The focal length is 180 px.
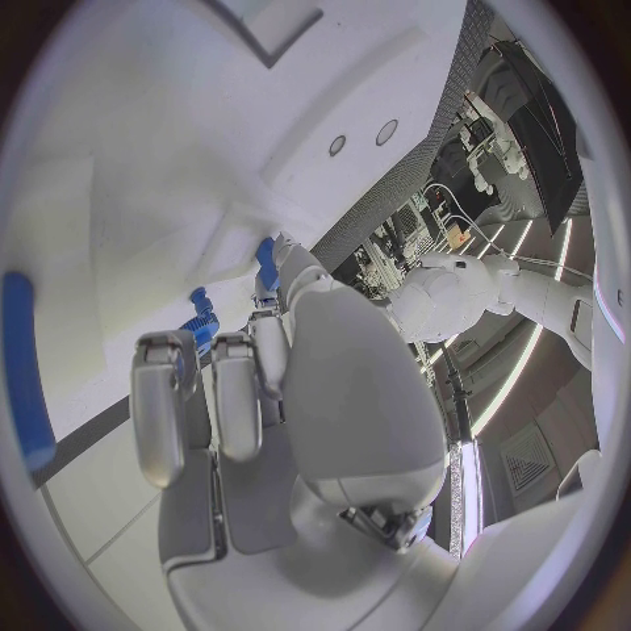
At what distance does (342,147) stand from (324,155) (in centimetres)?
1.5

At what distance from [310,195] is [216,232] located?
7.5 cm

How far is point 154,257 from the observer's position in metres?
0.067

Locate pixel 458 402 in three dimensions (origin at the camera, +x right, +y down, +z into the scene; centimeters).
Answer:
(56.3, 26.4, 50.8)

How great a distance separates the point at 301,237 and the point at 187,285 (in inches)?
4.69

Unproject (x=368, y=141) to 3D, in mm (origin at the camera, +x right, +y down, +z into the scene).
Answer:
(44, -105, 104)

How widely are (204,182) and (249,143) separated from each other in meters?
0.024

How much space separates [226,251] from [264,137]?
0.069 m

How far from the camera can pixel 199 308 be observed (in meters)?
0.123

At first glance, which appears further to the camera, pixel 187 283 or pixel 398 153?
pixel 398 153

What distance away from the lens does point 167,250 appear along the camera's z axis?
0.072 metres

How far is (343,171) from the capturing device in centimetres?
12.5

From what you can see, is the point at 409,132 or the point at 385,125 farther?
the point at 409,132

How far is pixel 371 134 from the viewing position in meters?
0.098

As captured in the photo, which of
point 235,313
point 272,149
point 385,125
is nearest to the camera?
point 272,149

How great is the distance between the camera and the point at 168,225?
0.062 metres

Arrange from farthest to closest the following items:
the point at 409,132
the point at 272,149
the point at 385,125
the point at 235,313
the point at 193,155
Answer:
the point at 235,313 > the point at 409,132 > the point at 385,125 > the point at 272,149 > the point at 193,155

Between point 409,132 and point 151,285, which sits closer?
point 151,285

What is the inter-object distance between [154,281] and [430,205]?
4.732 m

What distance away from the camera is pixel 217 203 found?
7.6 cm

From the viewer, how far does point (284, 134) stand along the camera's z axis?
0.067m

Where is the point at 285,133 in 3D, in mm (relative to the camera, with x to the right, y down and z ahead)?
(-12, -70, 67)

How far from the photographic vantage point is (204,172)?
0.188ft
